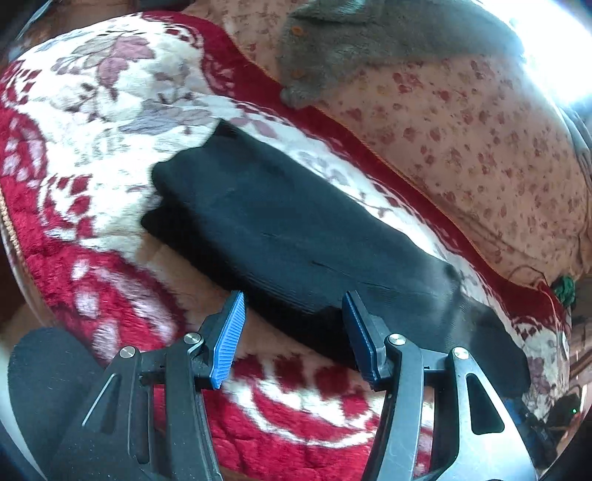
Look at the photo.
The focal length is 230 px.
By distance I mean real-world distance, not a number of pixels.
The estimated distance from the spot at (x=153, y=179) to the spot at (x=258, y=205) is 7.2cm.
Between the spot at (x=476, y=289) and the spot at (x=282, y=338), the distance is 34.4cm.
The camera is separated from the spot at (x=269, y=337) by 14.3cm.
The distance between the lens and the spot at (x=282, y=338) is 14.6cm.
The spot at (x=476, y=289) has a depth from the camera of 28.5cm.
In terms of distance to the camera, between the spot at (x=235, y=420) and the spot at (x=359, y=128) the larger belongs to the spot at (x=359, y=128).
